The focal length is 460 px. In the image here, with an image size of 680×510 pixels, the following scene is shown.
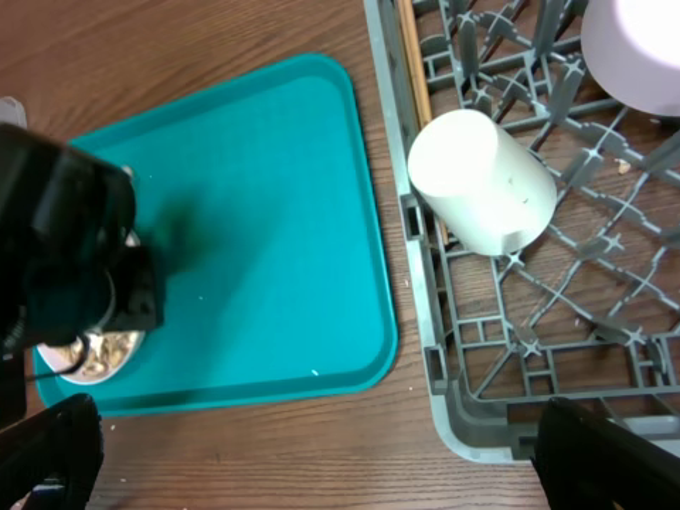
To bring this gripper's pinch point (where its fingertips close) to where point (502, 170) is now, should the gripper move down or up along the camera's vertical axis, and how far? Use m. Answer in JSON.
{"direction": "up", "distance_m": 0.082}

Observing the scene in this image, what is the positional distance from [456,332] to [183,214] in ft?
0.941

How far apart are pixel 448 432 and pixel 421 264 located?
10.1 centimetres

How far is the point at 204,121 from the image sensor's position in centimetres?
45.9

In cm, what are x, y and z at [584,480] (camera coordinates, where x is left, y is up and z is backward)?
(-4.3, -4.0, -8.2)

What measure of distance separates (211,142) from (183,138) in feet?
0.115

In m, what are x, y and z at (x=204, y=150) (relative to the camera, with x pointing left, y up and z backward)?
(0.137, 0.105, -0.457)

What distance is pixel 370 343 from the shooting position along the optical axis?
1.290 feet

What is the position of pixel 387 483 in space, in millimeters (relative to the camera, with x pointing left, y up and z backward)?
(-39, -191, -385)

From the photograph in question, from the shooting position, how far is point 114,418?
474mm

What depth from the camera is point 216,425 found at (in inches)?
17.17

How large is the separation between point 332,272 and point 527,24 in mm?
256

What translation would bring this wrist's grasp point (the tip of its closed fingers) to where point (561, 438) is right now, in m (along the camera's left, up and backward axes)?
(-0.047, 0.000, 0.006)

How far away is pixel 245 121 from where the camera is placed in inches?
17.51

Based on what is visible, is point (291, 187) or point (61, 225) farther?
point (291, 187)

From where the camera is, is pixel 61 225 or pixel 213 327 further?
pixel 213 327

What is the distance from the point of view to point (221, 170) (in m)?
0.449

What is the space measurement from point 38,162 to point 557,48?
1.167ft

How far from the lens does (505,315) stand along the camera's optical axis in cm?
34.9

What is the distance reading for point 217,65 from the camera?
46.3 centimetres

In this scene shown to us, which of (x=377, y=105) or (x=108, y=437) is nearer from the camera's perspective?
(x=377, y=105)

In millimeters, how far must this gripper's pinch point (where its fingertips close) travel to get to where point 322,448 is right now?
338

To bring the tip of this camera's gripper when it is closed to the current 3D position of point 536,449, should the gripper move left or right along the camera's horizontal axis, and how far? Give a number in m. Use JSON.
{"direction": "right", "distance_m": 0.046}

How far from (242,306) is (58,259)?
0.201 meters

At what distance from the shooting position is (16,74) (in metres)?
0.556

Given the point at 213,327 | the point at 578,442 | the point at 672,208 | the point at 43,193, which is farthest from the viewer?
the point at 213,327

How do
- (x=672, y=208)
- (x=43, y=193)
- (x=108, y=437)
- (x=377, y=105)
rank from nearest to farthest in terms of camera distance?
(x=43, y=193) → (x=672, y=208) → (x=377, y=105) → (x=108, y=437)
